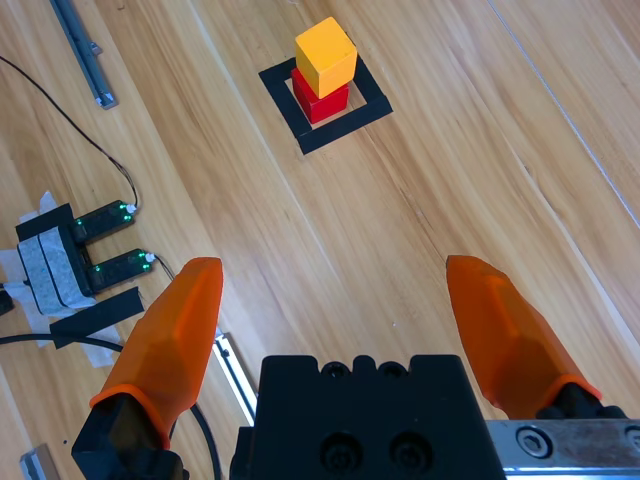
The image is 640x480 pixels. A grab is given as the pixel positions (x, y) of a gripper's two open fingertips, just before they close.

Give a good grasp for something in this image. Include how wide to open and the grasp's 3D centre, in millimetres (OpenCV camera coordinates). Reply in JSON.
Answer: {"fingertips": [[79, 213], [111, 298]], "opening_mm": 90, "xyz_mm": [-214, 7, 370]}

